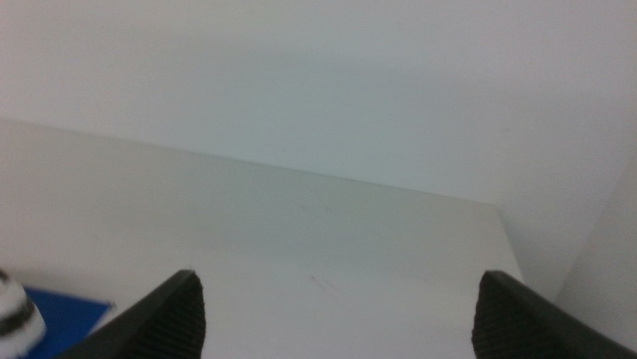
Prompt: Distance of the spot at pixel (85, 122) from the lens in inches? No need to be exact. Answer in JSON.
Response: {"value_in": 26}

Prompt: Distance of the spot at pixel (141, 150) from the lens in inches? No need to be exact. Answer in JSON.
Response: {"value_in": 25}

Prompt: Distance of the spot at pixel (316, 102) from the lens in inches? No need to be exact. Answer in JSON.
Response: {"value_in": 24}

